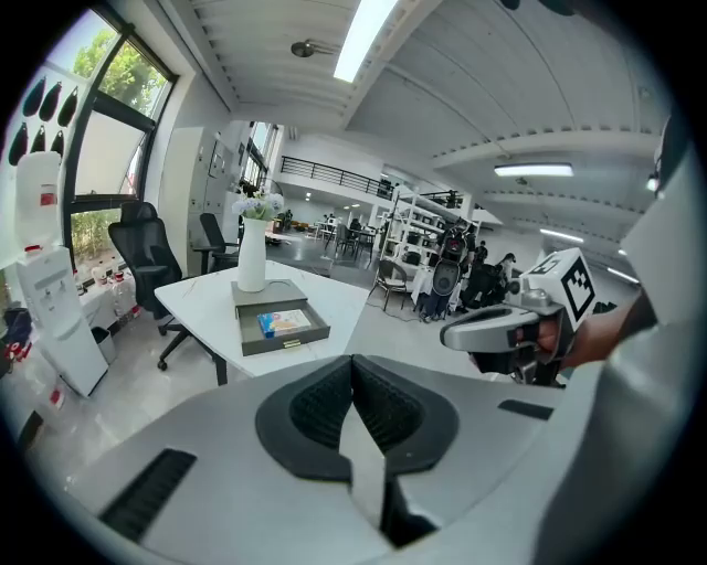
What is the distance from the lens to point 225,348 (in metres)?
0.324

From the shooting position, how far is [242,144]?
8.240ft

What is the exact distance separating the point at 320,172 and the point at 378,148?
10.326 feet

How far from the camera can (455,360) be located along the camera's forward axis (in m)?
1.600

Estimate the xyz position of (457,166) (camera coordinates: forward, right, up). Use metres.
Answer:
(2.676, 2.170, 2.310)

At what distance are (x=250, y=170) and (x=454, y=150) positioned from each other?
5147mm

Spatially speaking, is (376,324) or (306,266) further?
(306,266)

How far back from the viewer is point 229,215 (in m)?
2.134

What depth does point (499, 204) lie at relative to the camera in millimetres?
3446

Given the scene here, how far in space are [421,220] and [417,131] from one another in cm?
158.7

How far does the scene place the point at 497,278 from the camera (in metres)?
2.276

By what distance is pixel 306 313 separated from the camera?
1.724 ft

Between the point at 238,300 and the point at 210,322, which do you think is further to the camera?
the point at 238,300

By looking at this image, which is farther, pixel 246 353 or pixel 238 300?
pixel 238 300

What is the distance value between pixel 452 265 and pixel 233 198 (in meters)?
3.382

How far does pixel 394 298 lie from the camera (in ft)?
9.889

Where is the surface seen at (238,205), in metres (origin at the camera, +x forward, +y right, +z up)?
(0.403, -0.327, 0.211)
